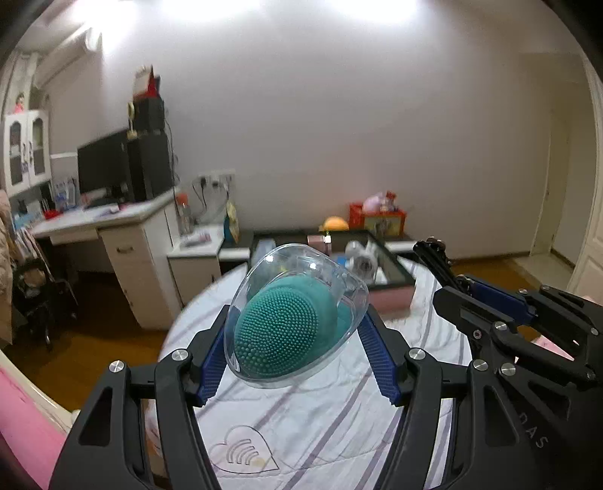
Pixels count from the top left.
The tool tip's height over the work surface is 6.6 inches.
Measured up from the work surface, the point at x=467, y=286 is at 7.4 inches.
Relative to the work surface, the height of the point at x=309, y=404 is 0.0 inches.
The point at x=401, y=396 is 7.2 inches above the work surface.
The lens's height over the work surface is 10.1 inches.
